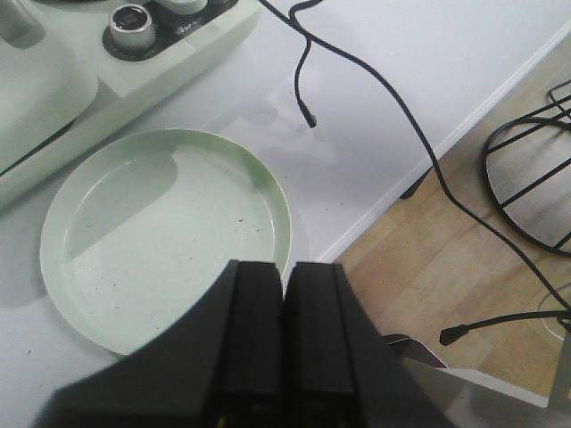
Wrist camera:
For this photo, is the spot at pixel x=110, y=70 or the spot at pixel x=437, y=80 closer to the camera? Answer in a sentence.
Between the spot at pixel x=110, y=70 and the spot at pixel x=437, y=80, the one more in the foreground is the spot at pixel x=110, y=70.

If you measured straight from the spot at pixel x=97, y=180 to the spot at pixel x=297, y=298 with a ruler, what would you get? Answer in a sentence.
The spot at pixel x=297, y=298 lies at a distance from the spot at pixel x=97, y=180 of about 307 millimetres.

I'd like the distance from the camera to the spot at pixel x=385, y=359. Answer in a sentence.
From the lens, the spot at pixel x=385, y=359 is about 78 millimetres away.

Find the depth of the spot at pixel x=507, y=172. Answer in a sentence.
Relative to the camera, the spot at pixel x=507, y=172 sits at a depth of 1415 millimetres.

